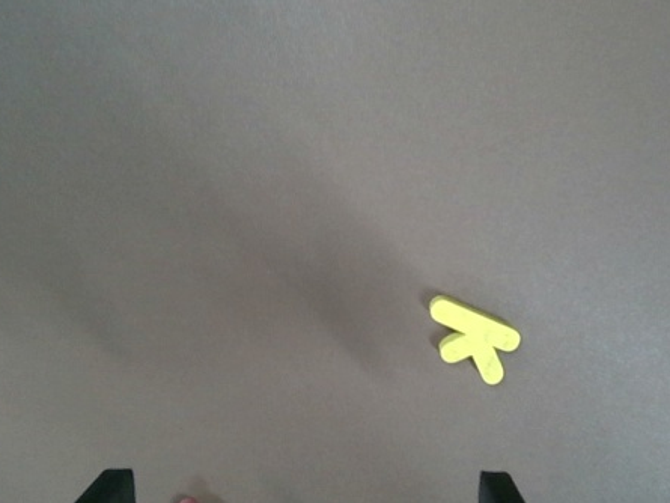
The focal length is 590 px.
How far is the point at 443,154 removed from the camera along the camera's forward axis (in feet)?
0.676

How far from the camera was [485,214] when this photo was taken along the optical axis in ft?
0.680

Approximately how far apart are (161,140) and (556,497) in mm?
200

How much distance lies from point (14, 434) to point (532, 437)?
0.678ft

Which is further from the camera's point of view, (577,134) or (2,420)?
(2,420)

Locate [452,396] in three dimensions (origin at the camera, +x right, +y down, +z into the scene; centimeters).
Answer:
(4.4, 5.5, 21.6)

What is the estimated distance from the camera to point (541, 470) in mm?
216

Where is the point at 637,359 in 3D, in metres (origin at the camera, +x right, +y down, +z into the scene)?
(0.110, 0.039, 0.208)

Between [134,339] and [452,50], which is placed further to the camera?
[134,339]

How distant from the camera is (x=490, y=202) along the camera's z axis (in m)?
0.207

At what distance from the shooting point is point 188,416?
0.227 metres

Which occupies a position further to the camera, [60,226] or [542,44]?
[60,226]

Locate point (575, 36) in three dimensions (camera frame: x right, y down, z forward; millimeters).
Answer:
(81, -72, 198)

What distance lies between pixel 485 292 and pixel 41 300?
17.0 cm

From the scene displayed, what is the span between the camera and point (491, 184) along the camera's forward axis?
0.206m

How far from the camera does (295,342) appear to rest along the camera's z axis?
219 mm

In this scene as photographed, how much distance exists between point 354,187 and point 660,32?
11.4 cm

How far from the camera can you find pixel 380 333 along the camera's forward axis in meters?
0.216

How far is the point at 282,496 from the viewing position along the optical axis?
227 millimetres

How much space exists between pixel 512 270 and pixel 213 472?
14.0cm

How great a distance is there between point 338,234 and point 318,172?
0.023 metres
